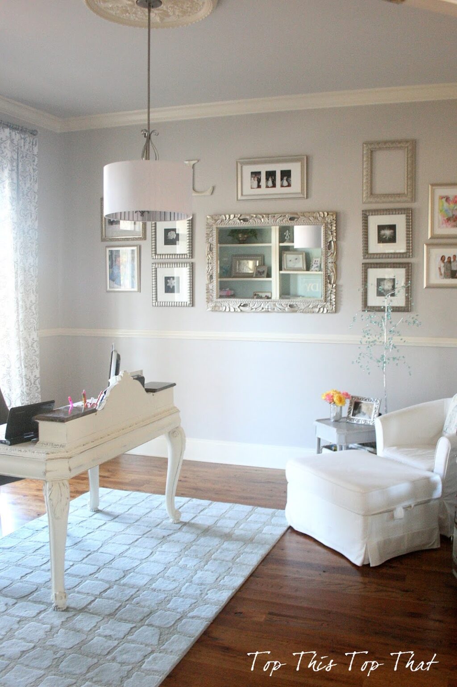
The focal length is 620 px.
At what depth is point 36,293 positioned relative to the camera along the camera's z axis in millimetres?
5113

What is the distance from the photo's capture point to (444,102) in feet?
14.6

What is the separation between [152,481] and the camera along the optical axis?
468 centimetres

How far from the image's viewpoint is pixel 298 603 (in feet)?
9.32

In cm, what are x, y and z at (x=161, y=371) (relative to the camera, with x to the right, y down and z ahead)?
(-58, 24, 534)

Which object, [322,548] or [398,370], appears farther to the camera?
[398,370]

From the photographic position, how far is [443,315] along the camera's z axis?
179 inches

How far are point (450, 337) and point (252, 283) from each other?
156 cm

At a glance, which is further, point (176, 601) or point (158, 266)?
point (158, 266)

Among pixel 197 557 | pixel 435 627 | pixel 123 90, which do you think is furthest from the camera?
pixel 123 90

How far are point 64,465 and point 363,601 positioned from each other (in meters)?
1.50

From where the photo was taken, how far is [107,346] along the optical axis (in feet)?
18.0

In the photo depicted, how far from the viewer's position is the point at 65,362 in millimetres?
5637

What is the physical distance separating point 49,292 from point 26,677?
3697 mm

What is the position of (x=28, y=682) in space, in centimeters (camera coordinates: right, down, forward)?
(-73, 123, 225)

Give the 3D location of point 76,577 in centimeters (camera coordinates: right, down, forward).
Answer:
(-75, 117, 308)

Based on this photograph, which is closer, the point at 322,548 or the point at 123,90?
the point at 322,548

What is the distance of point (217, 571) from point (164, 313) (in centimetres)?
261

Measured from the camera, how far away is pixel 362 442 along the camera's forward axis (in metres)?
4.22

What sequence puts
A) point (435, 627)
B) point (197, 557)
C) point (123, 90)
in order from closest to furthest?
point (435, 627), point (197, 557), point (123, 90)

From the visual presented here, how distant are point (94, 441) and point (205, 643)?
103 cm

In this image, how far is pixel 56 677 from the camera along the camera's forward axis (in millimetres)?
2273

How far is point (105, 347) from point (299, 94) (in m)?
2.64
